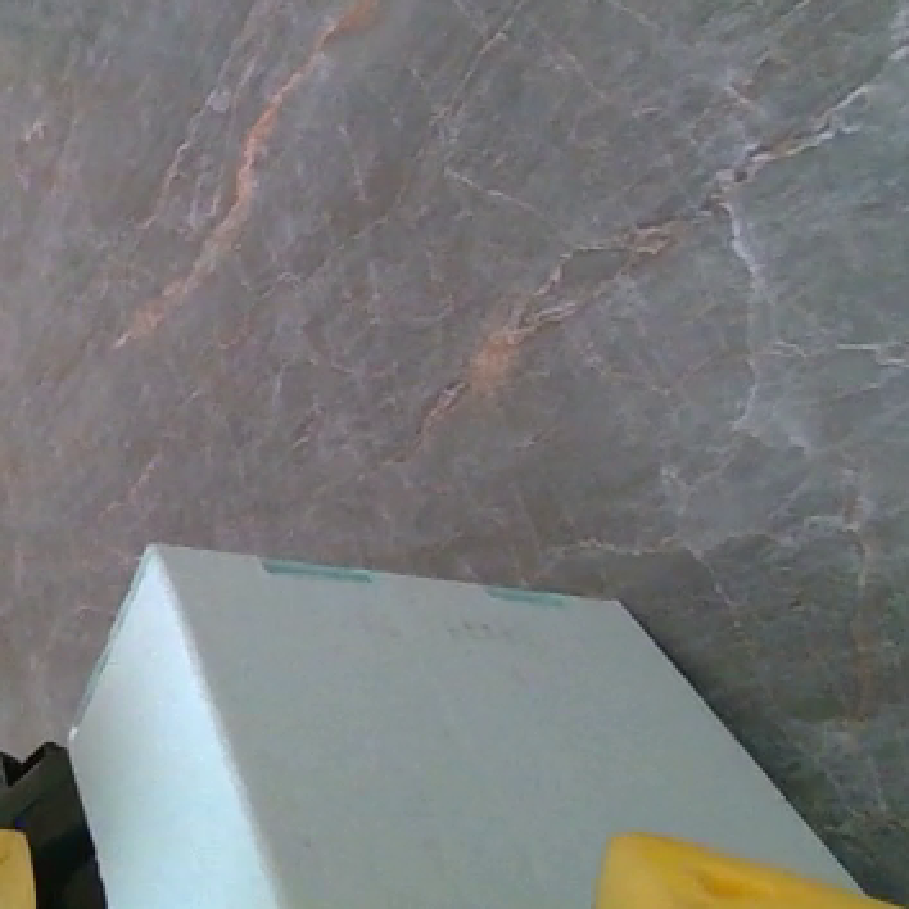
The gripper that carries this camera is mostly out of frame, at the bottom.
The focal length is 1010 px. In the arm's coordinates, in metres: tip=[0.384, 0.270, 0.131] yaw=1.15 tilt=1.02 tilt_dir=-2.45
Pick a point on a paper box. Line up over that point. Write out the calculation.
Paper box: pixel (406, 766)
Spot straight below the gripper: (897, 696)
Offset right in the image ~ -0.019 m
Offset up in the image ~ 0.000 m
Image right, in the arm's axes = (cos(yaw), sin(yaw)) = (cos(1.15), sin(1.15)) = (0.408, 0.913)
Image up, in the arm's axes = (-sin(yaw), cos(yaw)) = (-0.913, 0.408)
Move = offset right * image right + offset up * image up = -0.019 * (0.408, 0.913) + 0.000 * (-0.913, 0.408) = (-0.008, -0.017) m
Target = tip + move = (0.384, 0.270) + (-0.008, -0.017) = (0.376, 0.253) m
Length of the move = sqrt((-0.008)**2 + (-0.017)**2) = 0.019 m
Lined up to begin with (within 0.02 m)? 0.019 < 0.02, so yes
